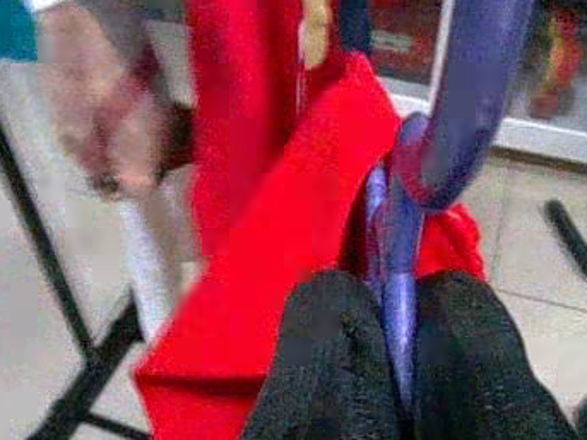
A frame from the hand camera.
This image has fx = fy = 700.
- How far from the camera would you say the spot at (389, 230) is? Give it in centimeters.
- 8.1 centimeters
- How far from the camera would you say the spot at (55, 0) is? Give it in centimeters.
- 38.8 centimeters
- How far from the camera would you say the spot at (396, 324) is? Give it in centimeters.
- 8.0 centimeters
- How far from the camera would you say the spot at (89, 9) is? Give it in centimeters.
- 39.2 centimeters
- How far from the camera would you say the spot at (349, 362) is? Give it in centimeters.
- 6.9 centimeters
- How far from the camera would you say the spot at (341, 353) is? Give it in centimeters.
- 7.0 centimeters
